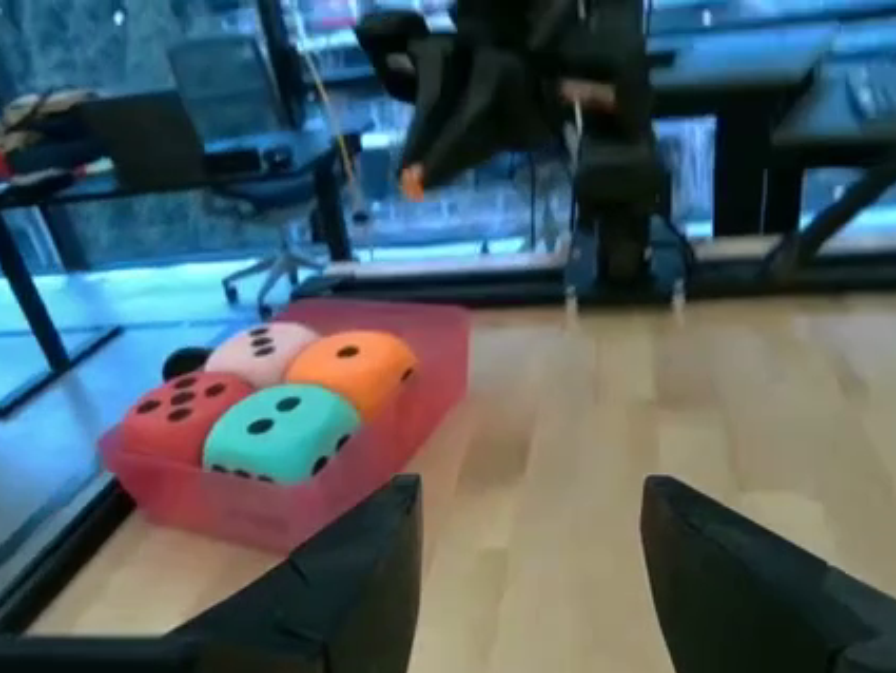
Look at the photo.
If you stood in front of the camera, facing it, which way, left or right, would you turn your head to look straight at the blue die seen at (277, 435)?
right
Suppose the blue die seen at (277, 435) gets nudged to the right in the picture; would it end up more centred?
yes
Which half of the photo, right or left, would you crop off to get rid of the part of the translucent pink tray seen at (262, 515)?
left
